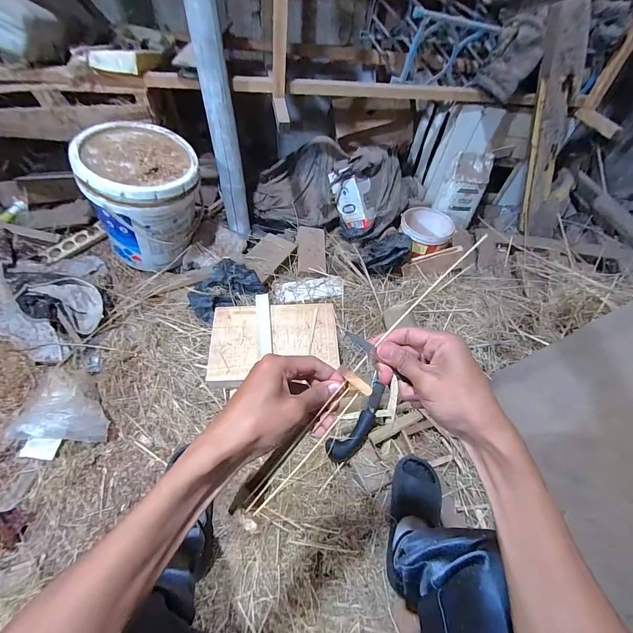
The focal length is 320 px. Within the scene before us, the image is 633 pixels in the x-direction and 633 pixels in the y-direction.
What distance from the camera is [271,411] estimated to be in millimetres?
255

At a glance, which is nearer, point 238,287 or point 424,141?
point 238,287

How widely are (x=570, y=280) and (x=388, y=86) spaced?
83.5 centimetres

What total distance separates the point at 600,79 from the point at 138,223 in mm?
1449

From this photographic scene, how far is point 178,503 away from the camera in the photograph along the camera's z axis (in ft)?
0.75

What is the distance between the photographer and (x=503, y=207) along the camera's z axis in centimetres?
139.5

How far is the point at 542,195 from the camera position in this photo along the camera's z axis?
3.699 feet

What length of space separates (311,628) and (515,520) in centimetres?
56.0

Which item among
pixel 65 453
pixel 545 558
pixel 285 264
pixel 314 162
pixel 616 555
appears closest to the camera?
pixel 545 558

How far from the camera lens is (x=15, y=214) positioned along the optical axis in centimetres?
104.7

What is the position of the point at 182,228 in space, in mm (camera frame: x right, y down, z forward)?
(-408, -267, 987)

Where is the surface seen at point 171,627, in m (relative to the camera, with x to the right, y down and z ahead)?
(-0.126, 0.270, 0.282)

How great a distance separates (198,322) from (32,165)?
2.910ft

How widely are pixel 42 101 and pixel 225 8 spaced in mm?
681

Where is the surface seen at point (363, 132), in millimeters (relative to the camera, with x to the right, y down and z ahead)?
(192, -743, 1314)

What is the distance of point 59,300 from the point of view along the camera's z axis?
0.87m

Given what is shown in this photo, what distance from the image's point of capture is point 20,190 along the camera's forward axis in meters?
1.05

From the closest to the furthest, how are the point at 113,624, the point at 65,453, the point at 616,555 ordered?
the point at 113,624 < the point at 616,555 < the point at 65,453

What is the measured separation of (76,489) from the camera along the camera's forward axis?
0.69 m

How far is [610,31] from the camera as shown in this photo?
2.986 feet

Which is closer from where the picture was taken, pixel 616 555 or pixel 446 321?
pixel 616 555

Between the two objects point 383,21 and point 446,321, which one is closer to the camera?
point 446,321

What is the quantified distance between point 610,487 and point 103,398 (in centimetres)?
108.6
